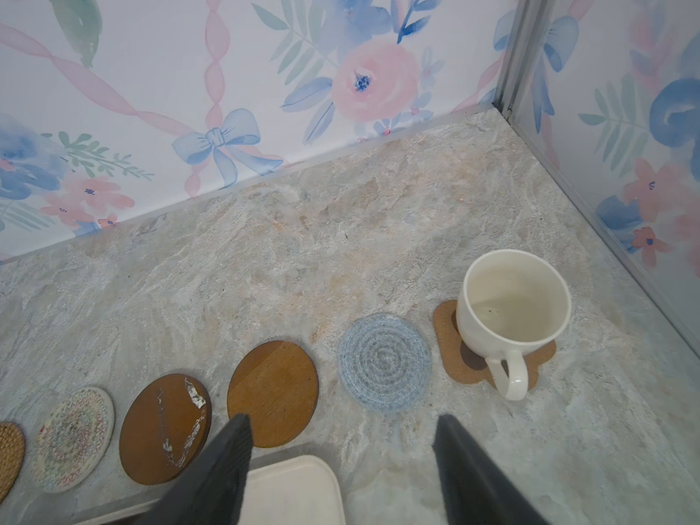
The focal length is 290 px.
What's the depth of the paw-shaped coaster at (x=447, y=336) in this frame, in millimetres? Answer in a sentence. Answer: From the viewpoint of this photo, the paw-shaped coaster at (x=447, y=336) is 344 millimetres away.
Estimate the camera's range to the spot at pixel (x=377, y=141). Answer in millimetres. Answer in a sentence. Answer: Measured from the camera, the spot at pixel (x=377, y=141) is 523 millimetres away.
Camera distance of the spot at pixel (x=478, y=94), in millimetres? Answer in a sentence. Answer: The image puts the spot at pixel (x=478, y=94) at a depth of 539 millimetres.
